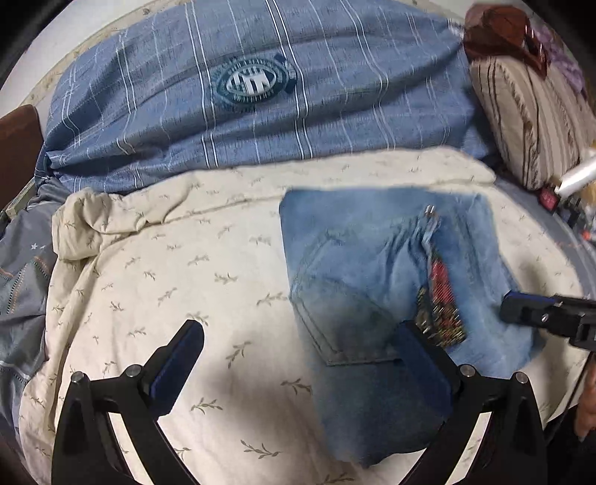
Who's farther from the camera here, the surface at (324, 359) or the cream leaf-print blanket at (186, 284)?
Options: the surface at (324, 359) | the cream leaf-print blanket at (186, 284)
the cream leaf-print blanket at (186, 284)
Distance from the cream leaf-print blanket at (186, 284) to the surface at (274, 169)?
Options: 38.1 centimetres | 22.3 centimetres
22.3 centimetres
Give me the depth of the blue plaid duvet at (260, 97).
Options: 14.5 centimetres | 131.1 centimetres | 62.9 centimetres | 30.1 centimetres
30.1 centimetres
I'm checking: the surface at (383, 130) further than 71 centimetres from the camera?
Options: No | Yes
No
